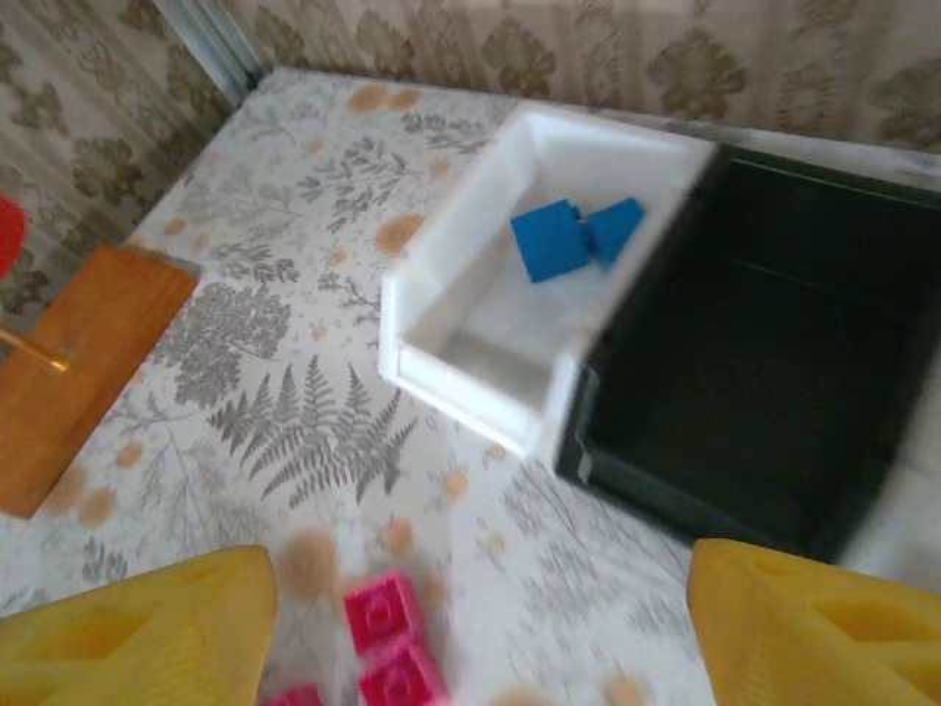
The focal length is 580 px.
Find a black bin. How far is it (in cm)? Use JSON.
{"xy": [735, 369], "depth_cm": 30.8}
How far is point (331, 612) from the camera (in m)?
0.312
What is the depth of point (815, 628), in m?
0.063
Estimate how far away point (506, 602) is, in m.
0.289
